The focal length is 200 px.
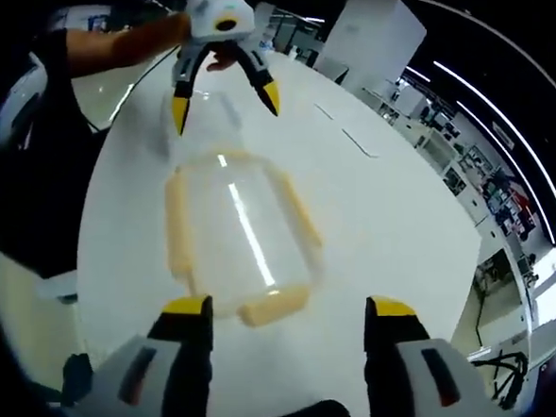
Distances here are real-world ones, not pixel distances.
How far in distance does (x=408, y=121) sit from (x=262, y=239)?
8.329 feet

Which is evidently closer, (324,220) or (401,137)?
(324,220)

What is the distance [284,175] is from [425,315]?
12.30 inches

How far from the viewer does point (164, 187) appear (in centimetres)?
21.2

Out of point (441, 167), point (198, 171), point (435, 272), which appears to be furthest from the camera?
point (441, 167)

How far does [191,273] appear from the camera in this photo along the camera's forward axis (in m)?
0.158

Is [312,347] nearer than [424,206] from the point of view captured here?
Yes

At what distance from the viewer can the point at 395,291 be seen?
225 mm

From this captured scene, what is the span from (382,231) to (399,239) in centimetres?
4.3

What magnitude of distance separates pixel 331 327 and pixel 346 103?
37.22 inches

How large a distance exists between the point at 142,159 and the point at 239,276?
0.208 meters

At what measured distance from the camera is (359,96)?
275.1cm

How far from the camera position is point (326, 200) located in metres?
0.293

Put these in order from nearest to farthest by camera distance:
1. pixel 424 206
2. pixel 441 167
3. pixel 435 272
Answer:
pixel 435 272 < pixel 424 206 < pixel 441 167

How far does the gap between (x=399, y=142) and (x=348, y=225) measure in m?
0.727

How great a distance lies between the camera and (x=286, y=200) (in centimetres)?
25.9

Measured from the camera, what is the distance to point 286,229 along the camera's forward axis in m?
0.232

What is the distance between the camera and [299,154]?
1.151 ft

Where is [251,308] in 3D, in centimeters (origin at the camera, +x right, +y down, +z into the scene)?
(-2.4, 8.8, 15.8)

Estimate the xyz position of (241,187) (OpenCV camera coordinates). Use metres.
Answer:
(-0.047, -0.027, 0.251)

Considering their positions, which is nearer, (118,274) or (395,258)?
(118,274)

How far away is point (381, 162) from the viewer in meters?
0.484

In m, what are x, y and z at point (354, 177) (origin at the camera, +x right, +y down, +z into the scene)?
(0.149, -0.061, 0.367)
